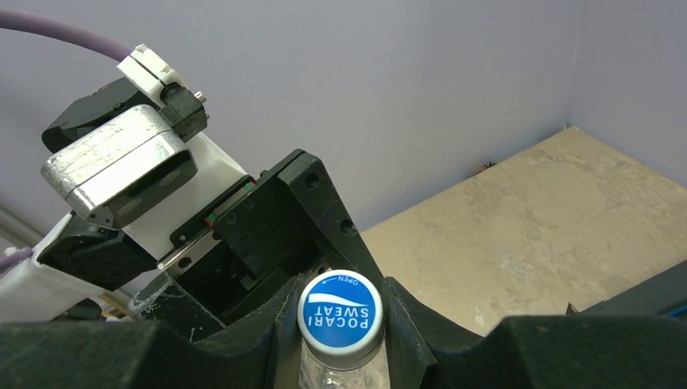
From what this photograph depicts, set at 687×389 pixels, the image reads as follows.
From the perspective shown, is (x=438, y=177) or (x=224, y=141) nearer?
(x=224, y=141)

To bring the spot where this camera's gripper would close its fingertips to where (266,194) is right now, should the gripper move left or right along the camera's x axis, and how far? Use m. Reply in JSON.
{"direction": "left", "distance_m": 0.039}

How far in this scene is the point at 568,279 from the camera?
1.879ft

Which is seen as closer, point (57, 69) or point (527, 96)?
point (57, 69)

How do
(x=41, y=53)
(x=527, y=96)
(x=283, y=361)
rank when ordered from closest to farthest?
(x=283, y=361) → (x=41, y=53) → (x=527, y=96)

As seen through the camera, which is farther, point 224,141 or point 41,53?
point 224,141

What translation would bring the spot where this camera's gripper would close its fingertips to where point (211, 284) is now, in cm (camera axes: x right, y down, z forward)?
(-6.7, 0.7, 3.0)

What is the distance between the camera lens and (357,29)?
1.806 feet

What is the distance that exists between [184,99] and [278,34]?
436mm

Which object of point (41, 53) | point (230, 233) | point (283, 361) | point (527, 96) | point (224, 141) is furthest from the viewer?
point (527, 96)

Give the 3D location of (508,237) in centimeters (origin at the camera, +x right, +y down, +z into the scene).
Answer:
(30.0, 7.3, 66.2)

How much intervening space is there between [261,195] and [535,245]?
0.602 metres

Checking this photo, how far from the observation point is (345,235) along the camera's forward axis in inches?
7.18

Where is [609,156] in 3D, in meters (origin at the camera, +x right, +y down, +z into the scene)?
(0.533, -0.085, 0.713)

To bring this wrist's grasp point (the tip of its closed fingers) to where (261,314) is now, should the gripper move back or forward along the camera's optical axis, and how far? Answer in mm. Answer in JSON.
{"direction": "back", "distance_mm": 51}

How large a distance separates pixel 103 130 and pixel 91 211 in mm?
30

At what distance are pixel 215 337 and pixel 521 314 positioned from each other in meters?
0.593

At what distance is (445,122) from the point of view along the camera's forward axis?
709 mm

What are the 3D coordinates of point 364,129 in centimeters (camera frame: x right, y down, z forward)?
(2.9, -12.9, 66.1)

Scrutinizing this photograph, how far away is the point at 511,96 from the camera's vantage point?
28.47 inches

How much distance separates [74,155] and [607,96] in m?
0.853

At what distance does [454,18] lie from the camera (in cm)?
58.8

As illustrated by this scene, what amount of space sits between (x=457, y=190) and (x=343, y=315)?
0.714 metres

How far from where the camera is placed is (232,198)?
0.579 ft

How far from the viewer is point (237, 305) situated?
0.180m

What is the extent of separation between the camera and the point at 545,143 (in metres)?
0.791

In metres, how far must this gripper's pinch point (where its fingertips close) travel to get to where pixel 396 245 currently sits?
0.594
